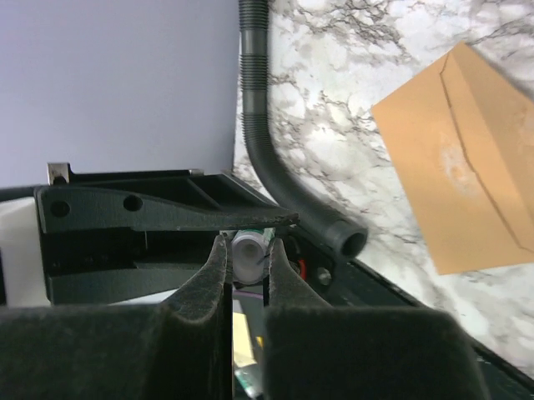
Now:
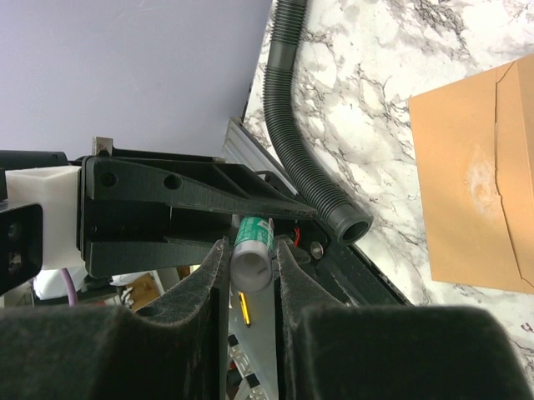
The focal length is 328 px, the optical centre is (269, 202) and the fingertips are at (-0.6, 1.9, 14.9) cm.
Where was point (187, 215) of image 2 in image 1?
[164, 238]
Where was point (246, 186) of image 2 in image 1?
[220, 197]
